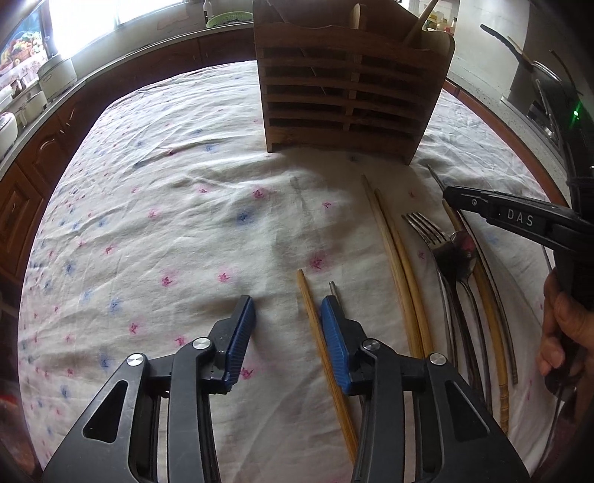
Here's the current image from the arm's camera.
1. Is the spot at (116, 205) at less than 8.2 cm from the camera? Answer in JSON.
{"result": false}
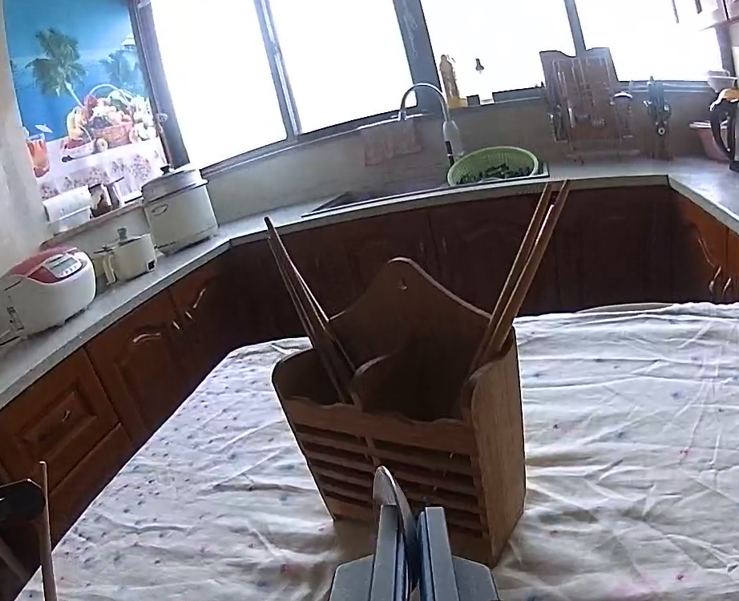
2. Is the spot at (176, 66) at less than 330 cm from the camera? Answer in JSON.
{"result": true}
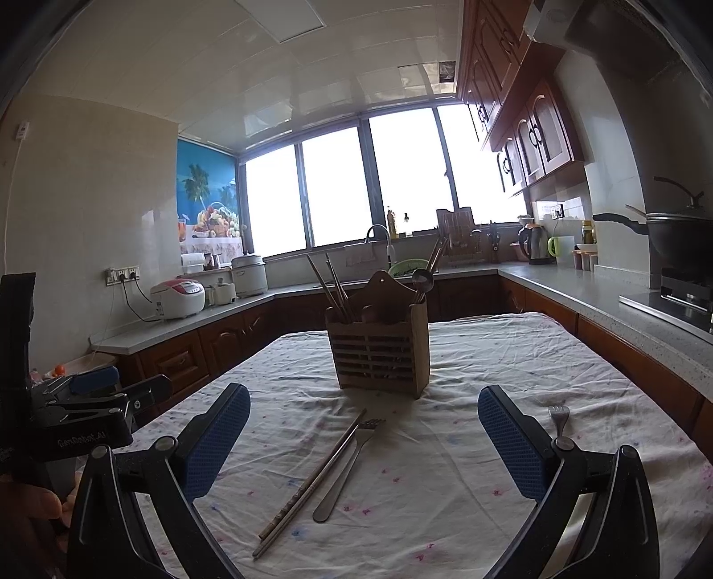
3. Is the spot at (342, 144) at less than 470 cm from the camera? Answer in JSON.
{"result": true}
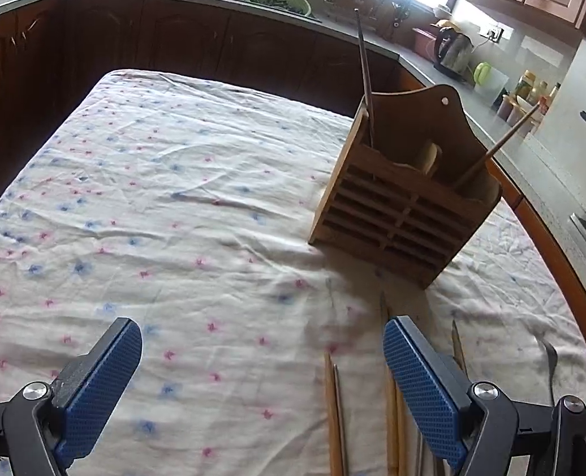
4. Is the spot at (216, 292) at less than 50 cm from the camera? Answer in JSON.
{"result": true}
